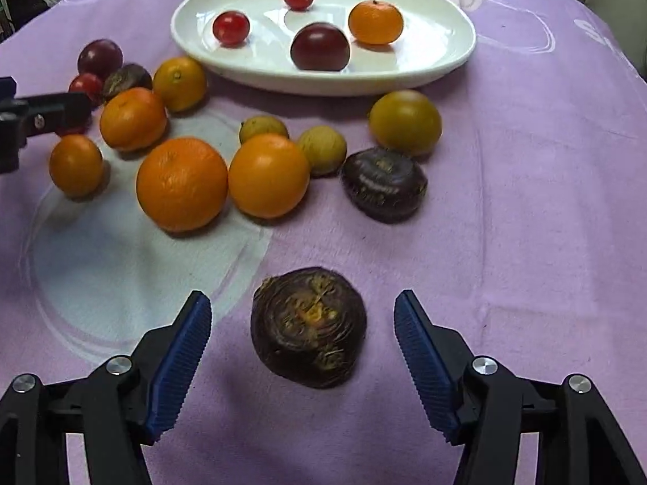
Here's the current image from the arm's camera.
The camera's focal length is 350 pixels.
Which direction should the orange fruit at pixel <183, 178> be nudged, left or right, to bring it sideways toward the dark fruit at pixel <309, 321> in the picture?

Right

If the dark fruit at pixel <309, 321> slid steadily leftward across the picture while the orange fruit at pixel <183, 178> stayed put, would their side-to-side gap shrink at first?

Yes

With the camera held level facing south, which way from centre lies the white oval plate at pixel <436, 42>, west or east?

West

